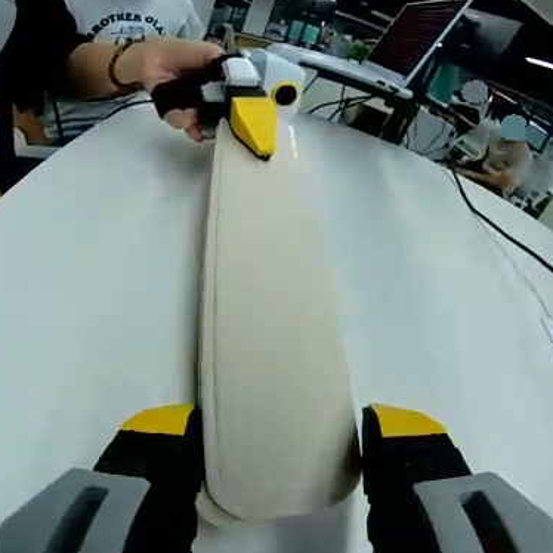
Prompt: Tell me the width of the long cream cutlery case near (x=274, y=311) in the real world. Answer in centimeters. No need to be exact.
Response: 6 cm

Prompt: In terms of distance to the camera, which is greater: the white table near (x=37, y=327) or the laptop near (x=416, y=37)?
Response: the laptop

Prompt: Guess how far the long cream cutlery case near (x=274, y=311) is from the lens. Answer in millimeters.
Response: 122 mm

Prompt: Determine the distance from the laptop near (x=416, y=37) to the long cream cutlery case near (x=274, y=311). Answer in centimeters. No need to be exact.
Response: 66 cm

